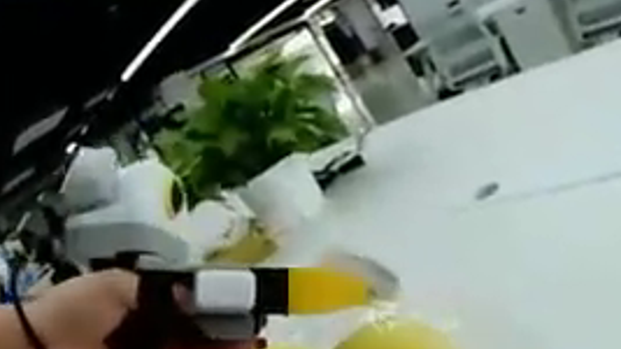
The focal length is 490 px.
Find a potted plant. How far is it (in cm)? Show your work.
Pixel: (257, 124)
Opposite edges: (233, 189), (285, 59)
Apparent size = √((285 - 233)² + (189 - 59)²) = 140 px
True size ≈ 26.9 cm
Distance from the camera = focal length × true size / apparent size = 490 × 26.9 / 140 = 94.2 cm
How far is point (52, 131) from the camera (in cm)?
527.7
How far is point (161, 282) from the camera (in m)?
0.26
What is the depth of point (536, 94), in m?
0.87
